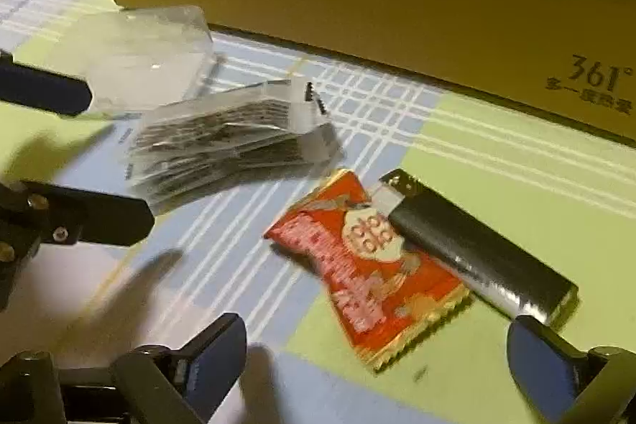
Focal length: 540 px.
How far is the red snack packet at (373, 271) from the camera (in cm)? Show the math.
Real span ≈ 6.3 cm
Endpoints: (313, 193), (423, 337)
Apparent span = √((423 - 313)² + (337 - 193)²) = 181 px
Depth = focal length × real span / apparent span = 540 × 6.3 / 181 = 18.8 cm
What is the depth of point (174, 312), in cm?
17.8
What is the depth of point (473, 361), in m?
0.16
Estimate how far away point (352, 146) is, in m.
0.23
